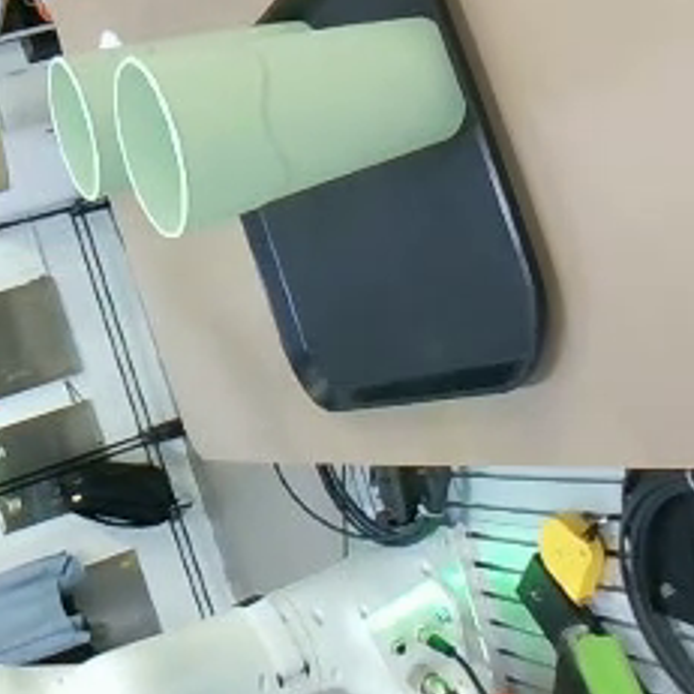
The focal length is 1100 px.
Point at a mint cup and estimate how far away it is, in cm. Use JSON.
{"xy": [235, 124], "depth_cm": 47.1}
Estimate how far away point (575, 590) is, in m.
0.806
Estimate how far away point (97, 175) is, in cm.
61.3
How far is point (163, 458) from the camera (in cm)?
425.8
